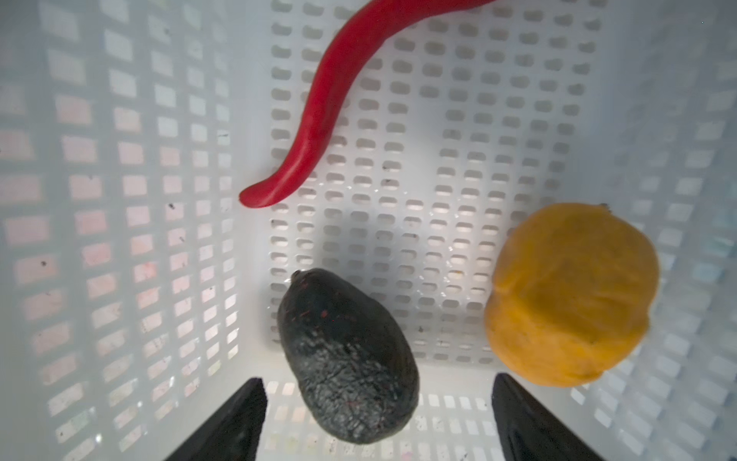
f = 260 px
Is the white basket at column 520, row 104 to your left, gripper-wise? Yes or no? No
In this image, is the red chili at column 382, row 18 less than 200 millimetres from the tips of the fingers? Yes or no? Yes
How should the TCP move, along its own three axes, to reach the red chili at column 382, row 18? Right: 5 millimetres, up: 118 millimetres, forward: 82 millimetres
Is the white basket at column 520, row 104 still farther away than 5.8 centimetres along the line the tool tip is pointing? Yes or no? Yes
